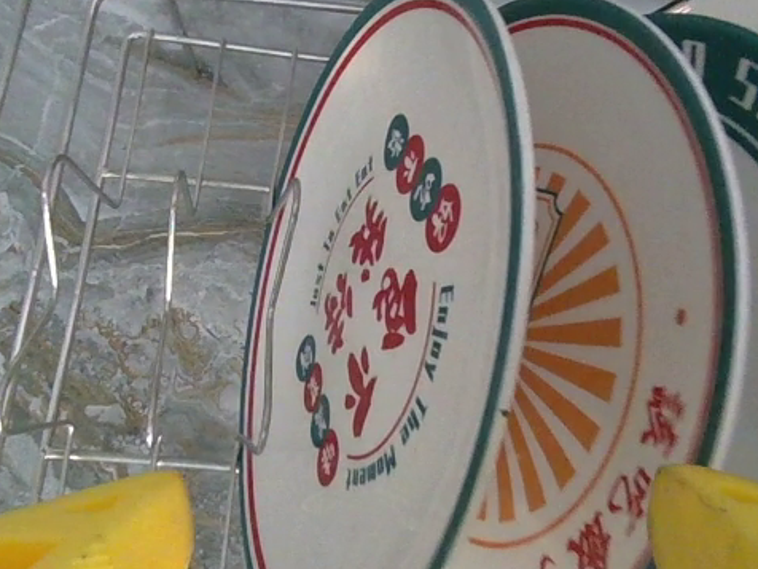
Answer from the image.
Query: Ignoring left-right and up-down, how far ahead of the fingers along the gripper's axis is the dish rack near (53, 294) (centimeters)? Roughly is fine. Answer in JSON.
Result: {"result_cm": 16}
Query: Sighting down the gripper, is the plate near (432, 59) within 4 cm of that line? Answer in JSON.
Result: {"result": false}
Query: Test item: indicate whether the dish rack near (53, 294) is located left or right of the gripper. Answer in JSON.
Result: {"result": "left"}
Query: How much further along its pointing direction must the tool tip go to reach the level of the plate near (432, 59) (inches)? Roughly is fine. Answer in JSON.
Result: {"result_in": 3}
